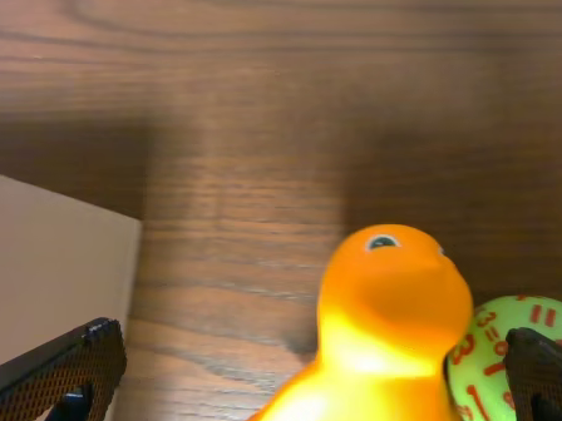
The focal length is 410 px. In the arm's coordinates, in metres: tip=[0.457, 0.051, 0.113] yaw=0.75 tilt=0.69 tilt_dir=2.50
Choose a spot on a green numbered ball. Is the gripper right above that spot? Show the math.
Green numbered ball: at (524, 312)
Going straight down, the gripper lands at: (335, 339)
Offset right in the image ≈ 0.071 m
Offset up in the image ≈ 0.010 m
Image right, in the arm's axes = (cos(yaw), sin(yaw)) = (cos(0.75), sin(0.75)) = (0.732, 0.682)
Image up, in the arm's axes = (-sin(yaw), cos(yaw)) = (-0.682, 0.732)
Move = offset right * image right + offset up * image up = 0.071 * (0.732, 0.682) + 0.010 * (-0.682, 0.732) = (0.045, 0.056) m
Goal = tip + move = (0.457, 0.051) + (0.045, 0.056) = (0.502, 0.107) m
Distance to move = sqrt(0.045^2 + 0.056^2) = 0.072 m
Lined up (within 0.02 m)? 0.072 >= 0.02, so no
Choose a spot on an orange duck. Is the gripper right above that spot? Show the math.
Orange duck: at (384, 322)
Going straight down, the gripper lands at: (335, 339)
Offset right in the image ≈ 0.018 m
Offset up in the image ≈ 0.006 m
Image right, in the arm's axes = (cos(yaw), sin(yaw)) = (cos(0.75), sin(0.75)) = (0.732, 0.682)
Image up, in the arm's axes = (-sin(yaw), cos(yaw)) = (-0.682, 0.732)
Move = offset right * image right + offset up * image up = 0.018 * (0.732, 0.682) + 0.006 * (-0.682, 0.732) = (0.009, 0.017) m
Goal = tip + move = (0.457, 0.051) + (0.009, 0.017) = (0.466, 0.068) m
Distance to move = sqrt(0.009^2 + 0.017^2) = 0.019 m
Lined up (within 0.02 m)? 0.019 < 0.02, so yes
